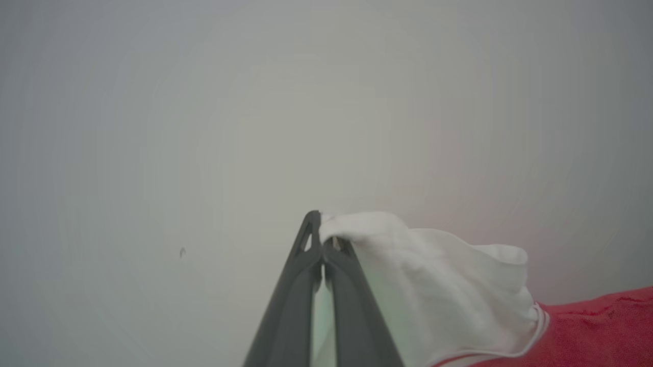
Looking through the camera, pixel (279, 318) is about 0.058 m away.
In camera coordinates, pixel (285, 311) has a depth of 0.059 m.
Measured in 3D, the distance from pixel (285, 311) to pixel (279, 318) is 0.002 m.
